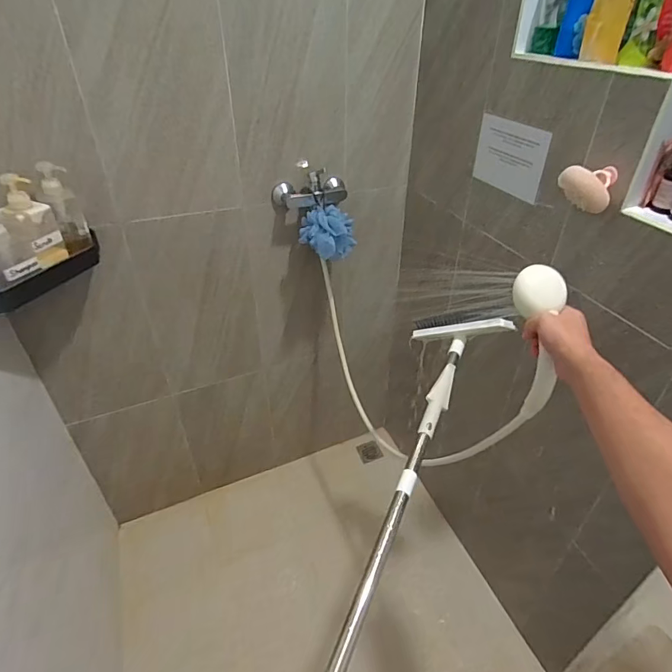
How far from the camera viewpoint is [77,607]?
1056 millimetres

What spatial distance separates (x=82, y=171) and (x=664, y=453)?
1111 millimetres

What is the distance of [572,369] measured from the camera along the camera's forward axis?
1.698ft

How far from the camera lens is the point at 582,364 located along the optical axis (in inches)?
19.77

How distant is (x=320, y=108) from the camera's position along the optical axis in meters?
1.06

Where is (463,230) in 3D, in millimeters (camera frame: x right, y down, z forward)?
(335, -279, 1079)

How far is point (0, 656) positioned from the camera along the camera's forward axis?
76.7cm

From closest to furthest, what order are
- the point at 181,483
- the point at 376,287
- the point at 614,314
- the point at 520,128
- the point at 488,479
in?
the point at 614,314 → the point at 520,128 → the point at 488,479 → the point at 376,287 → the point at 181,483

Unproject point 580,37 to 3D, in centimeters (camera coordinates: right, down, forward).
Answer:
(43.4, -53.0, 68.8)

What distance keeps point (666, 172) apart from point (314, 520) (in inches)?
58.88

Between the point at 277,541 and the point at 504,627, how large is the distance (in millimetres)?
783

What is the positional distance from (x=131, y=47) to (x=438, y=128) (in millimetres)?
709

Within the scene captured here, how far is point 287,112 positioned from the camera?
1032mm

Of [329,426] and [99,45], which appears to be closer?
[99,45]

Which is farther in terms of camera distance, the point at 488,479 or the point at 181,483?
the point at 181,483

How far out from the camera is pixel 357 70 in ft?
3.36

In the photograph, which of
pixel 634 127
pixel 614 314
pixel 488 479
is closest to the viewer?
pixel 634 127

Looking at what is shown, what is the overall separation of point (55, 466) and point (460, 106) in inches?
50.73

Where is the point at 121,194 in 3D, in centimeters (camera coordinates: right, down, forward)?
(-48.6, -32.7, 99.2)

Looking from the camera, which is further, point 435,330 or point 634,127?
point 435,330

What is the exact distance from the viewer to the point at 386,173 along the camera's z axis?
48.55 inches

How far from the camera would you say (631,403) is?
439 mm

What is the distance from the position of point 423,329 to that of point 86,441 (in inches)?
41.77
